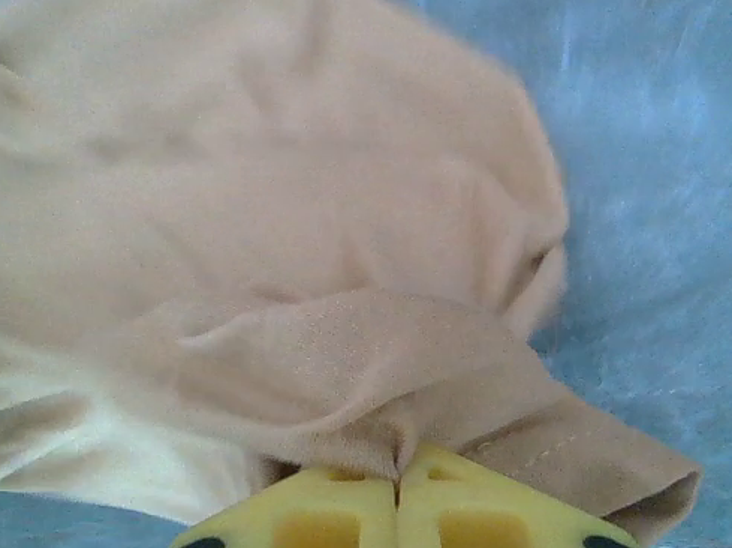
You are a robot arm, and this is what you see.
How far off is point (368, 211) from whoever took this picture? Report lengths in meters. ~0.217 m
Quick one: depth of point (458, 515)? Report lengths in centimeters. ~7.1 cm
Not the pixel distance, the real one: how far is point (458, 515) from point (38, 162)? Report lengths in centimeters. ~25.0 cm
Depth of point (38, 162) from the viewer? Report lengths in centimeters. ~25.5 cm
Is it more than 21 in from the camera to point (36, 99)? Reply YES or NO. NO
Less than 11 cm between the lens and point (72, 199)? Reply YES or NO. NO
